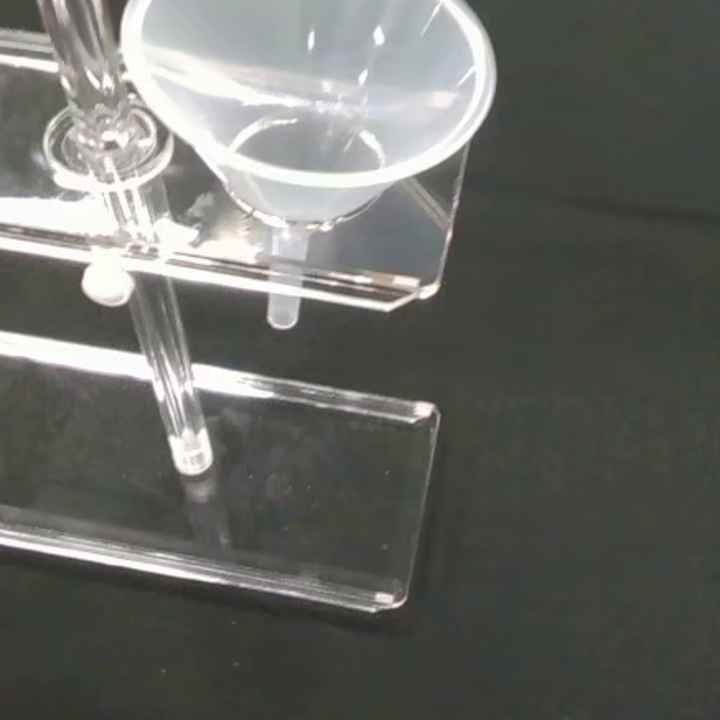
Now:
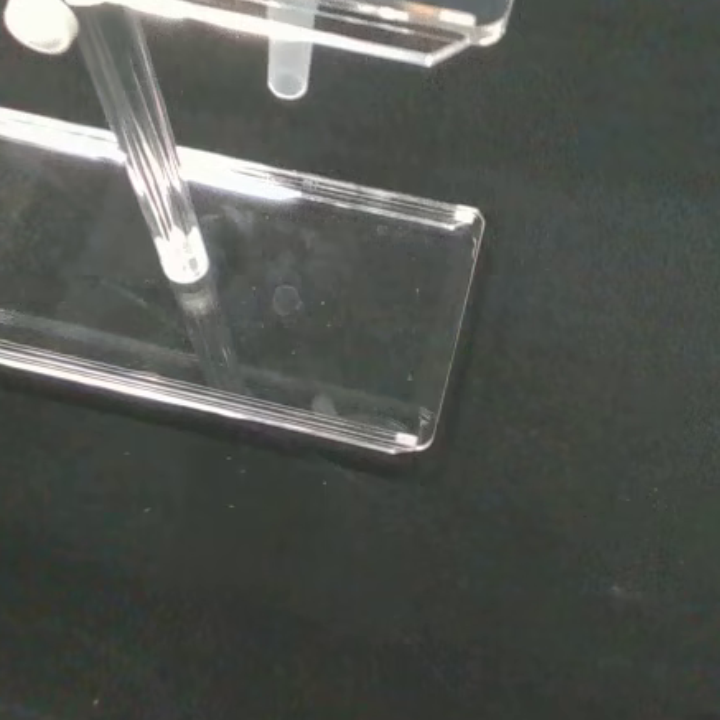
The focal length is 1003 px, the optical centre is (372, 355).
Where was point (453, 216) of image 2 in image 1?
[414, 411]
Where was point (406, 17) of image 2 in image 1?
[370, 281]
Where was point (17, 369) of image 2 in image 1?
[49, 554]
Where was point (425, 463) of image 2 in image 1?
[401, 618]
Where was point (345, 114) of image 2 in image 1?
[321, 330]
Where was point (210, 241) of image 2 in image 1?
[213, 438]
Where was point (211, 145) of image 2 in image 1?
[210, 360]
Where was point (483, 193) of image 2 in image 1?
[437, 389]
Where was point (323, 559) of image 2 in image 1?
[316, 706]
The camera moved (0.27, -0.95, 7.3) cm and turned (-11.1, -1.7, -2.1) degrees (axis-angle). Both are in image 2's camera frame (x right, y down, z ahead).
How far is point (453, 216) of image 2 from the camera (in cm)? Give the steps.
Same point in image 1: (414, 411)
Lens distortion: small
With the camera's turn undone = (414, 411) rotated by (11.1, 1.7, 2.1) degrees = (446, 218)
Parallax in x = 446 − 453 = -7 px, too small to triangulate
Depth by eye ≈ 37.1 cm
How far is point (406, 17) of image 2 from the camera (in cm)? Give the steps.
Same point in image 1: (370, 281)
Lens distortion: small
With the camera's turn undone = (370, 281) rotated by (11.1, 1.7, 2.1) degrees = (407, 81)
Parallax in y = 81 − 17 = 64 px
Pixels from centre = 81 − 355 = -274 px
Depth = (focal length × move down − pixels from centre × move ahead) ÷ parallax = (1003 × (-0.95) − (-274) × 7.3) ÷ 64 = (-952.85 − (-2000.2)) ÷ 64 = 1047.35 ÷ 64 = 16.4 cm
